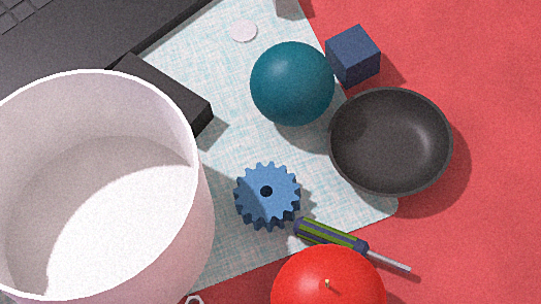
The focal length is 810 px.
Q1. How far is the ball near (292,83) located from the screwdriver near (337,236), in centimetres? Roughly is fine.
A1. 12 centimetres

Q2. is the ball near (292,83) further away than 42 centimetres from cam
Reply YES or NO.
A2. YES

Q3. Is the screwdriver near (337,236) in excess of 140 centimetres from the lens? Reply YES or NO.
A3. NO

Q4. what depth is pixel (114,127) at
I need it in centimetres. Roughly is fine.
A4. 64 centimetres

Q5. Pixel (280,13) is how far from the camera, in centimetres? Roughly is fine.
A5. 70 centimetres

